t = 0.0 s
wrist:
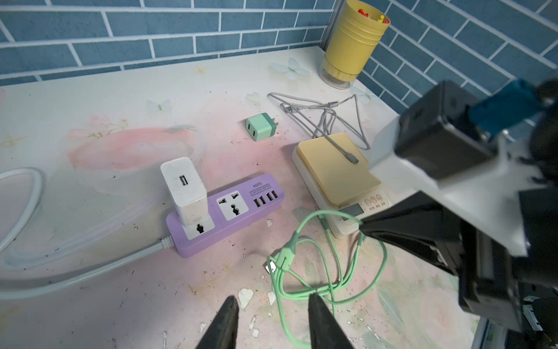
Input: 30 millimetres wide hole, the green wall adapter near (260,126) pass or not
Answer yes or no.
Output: no
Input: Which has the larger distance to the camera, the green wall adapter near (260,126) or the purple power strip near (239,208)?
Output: the green wall adapter
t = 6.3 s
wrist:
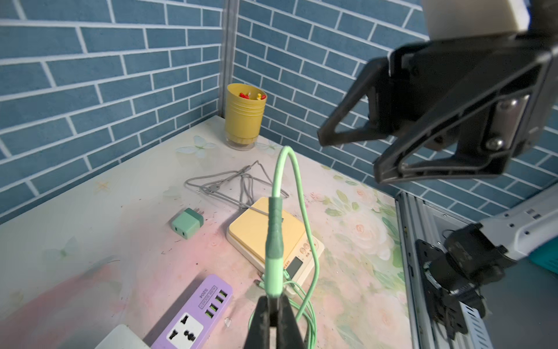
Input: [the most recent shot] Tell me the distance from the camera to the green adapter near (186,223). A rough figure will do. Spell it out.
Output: three hundred seventy-three millimetres
